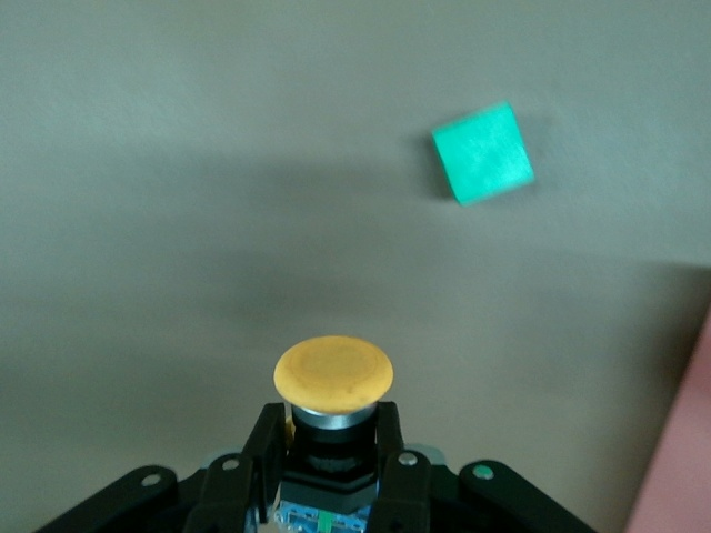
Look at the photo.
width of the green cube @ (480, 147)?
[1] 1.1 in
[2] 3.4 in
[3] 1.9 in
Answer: 3
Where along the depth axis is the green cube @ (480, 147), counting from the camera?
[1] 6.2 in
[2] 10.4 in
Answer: 2
